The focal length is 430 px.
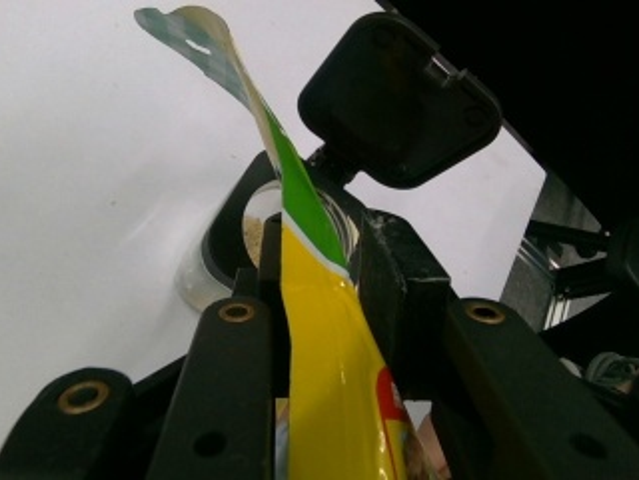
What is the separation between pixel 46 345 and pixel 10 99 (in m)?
0.142

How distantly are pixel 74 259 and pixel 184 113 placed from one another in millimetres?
120

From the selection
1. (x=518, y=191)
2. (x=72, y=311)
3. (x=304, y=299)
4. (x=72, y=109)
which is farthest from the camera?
(x=518, y=191)

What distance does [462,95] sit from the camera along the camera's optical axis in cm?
17.0

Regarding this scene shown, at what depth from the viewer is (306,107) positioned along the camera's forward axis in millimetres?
200

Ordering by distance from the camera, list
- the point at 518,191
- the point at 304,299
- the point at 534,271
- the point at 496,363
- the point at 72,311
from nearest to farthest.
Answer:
the point at 496,363, the point at 304,299, the point at 72,311, the point at 518,191, the point at 534,271

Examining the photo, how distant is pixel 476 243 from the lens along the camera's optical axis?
37.9cm

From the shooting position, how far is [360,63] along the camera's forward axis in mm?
174

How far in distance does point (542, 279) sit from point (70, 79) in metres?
1.480

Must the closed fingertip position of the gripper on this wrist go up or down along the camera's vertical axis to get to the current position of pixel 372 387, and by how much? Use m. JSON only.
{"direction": "down", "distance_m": 0.018}

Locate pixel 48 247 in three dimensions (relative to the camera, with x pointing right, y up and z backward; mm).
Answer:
(-146, -4, -223)

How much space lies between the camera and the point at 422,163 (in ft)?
0.672

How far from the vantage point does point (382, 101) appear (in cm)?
18.4

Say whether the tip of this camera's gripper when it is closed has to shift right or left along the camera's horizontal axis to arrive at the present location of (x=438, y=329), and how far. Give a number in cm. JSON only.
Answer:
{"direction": "right", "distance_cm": 2.0}

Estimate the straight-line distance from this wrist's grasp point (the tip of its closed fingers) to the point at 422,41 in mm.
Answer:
99

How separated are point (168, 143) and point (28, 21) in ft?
0.364

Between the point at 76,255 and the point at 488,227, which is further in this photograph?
the point at 488,227

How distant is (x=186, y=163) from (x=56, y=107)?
8.2 cm

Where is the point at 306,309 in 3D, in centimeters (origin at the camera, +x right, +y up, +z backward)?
(-0.3, -1.3, -8.4)

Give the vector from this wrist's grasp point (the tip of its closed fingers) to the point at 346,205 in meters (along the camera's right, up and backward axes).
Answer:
(0.011, 0.024, -0.108)

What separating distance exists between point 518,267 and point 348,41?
138.2 cm

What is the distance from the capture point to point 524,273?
4.608 feet

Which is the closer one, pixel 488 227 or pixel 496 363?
pixel 496 363

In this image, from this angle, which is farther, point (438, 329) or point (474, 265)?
point (474, 265)

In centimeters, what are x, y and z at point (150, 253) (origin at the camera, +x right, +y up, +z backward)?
(-10.0, -0.8, -24.8)

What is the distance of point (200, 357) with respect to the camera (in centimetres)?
6.3

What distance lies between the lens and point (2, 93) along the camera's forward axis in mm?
233
